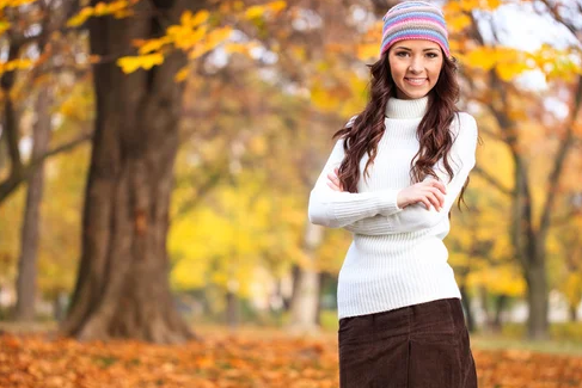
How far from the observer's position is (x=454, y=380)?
302 centimetres

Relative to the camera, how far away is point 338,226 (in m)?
3.22

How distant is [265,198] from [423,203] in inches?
1127

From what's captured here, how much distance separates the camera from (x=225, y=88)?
778 inches

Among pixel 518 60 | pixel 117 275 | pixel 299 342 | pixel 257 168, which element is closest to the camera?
pixel 518 60

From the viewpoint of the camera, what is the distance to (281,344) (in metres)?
12.8

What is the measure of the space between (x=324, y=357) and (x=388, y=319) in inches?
307

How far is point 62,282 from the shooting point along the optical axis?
3246 cm

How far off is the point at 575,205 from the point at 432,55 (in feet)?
81.5

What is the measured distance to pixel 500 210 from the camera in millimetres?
30676

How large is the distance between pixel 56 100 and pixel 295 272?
1691cm

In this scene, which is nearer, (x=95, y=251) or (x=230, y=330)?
(x=95, y=251)

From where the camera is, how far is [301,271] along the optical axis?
29.0 m

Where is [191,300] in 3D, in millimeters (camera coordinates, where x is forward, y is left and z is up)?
(54901, 6449, -6918)

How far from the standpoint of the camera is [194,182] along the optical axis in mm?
27068

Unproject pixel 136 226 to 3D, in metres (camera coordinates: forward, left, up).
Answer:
(11.18, 2.04, -0.43)

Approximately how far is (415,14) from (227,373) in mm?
6382

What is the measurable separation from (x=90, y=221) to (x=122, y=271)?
32.7 inches

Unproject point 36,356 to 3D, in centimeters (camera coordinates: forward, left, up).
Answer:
(830, 250, -160)

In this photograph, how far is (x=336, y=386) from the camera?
873 cm

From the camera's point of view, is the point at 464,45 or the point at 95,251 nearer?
the point at 464,45

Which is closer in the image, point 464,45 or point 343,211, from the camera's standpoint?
point 343,211

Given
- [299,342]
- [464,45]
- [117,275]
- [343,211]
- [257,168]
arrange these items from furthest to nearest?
[257,168] > [299,342] > [117,275] > [464,45] > [343,211]
